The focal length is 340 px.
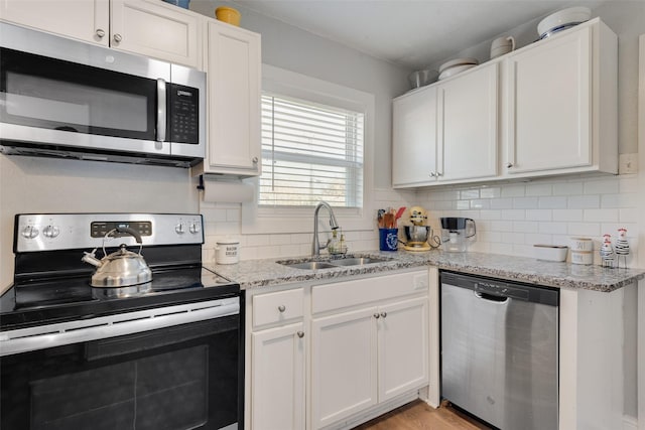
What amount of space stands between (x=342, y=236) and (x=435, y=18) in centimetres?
157

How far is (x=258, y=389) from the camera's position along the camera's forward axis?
148 centimetres

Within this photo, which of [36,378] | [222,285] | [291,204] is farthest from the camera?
[291,204]

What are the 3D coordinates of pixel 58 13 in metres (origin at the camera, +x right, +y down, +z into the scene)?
(-1.03, -0.79, 1.32)

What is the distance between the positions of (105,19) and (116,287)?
1.11 metres

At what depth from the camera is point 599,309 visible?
159 cm

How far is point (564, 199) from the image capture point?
2.08 metres

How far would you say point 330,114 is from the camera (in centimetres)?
253

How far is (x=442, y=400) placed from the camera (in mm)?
2084

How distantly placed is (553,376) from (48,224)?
2.35 metres

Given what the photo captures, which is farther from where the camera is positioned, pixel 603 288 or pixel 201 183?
pixel 201 183

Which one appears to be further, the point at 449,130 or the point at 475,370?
the point at 449,130

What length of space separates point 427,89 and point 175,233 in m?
2.03

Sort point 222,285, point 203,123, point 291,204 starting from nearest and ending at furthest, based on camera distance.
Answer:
point 222,285, point 203,123, point 291,204

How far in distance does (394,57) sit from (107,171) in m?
2.27

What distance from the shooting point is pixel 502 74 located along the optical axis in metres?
2.08

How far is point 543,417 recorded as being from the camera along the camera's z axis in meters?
1.58

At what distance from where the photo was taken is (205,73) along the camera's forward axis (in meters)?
1.63

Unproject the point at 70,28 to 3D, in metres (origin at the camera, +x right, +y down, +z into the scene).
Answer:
(-1.00, -0.74, 1.34)

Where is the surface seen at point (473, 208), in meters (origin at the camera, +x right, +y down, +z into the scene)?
(1.16, -0.05, 2.59)

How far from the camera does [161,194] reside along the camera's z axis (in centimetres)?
182

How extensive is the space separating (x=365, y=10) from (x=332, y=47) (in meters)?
0.43

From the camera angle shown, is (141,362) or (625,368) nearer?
(141,362)
